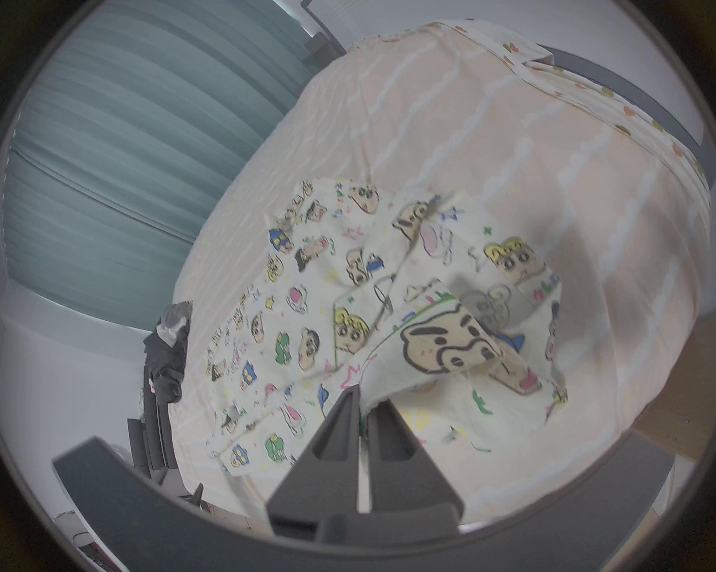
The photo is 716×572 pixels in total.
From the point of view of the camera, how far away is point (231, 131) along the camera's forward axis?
2.982 feet

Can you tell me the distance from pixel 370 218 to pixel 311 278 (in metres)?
0.105

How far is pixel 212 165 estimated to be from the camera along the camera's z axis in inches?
39.57

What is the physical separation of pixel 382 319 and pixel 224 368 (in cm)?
38.0

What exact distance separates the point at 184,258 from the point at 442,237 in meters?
2.026

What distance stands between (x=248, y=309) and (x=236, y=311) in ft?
0.160

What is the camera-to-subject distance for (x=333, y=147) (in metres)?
0.333

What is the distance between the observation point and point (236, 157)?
1.060m

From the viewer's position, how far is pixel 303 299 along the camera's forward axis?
24.3 centimetres

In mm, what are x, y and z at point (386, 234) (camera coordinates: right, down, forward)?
(29, -52, 187)

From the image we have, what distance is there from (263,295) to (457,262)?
305mm

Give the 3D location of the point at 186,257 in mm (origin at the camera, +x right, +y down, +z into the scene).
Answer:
(-1529, -255, 1365)

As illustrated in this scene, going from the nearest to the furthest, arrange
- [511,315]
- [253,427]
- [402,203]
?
[511,315]
[402,203]
[253,427]

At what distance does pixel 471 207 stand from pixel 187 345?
0.953m

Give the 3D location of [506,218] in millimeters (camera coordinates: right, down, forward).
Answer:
(137, -62, 144)

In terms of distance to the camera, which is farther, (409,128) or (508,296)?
(409,128)

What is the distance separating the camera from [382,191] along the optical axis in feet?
0.715

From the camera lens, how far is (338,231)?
239mm

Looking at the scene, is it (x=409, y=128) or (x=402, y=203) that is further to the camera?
(x=409, y=128)

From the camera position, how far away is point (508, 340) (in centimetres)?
11.5

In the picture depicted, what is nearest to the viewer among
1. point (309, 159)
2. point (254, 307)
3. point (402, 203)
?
point (402, 203)

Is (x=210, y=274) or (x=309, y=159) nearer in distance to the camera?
(x=309, y=159)

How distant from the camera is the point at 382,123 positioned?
23.9 cm
